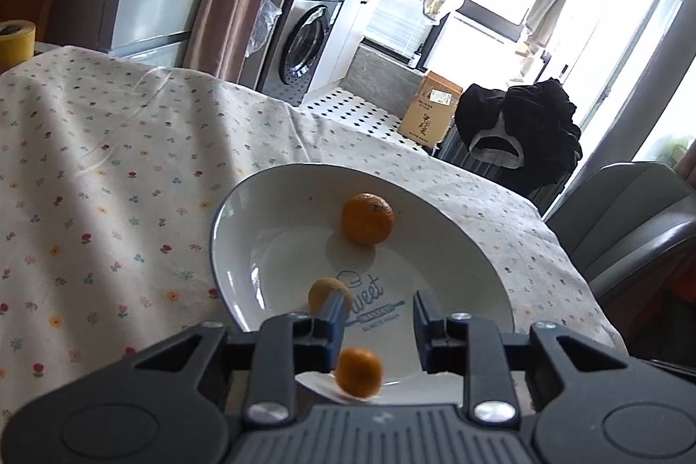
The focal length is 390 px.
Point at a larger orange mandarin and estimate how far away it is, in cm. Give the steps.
Pixel: (366, 218)
Edge pixels: (339, 220), (394, 220)
Apparent size = 394 - 339 = 55 px
True size: about 4.0 cm
Distance from the camera = focal length * true size / apparent size = 390 * 4.0 / 55 = 28.4 cm
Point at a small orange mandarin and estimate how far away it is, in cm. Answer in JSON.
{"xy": [359, 371], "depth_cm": 15.5}
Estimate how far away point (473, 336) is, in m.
0.089
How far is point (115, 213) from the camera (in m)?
0.213
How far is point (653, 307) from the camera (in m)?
1.099
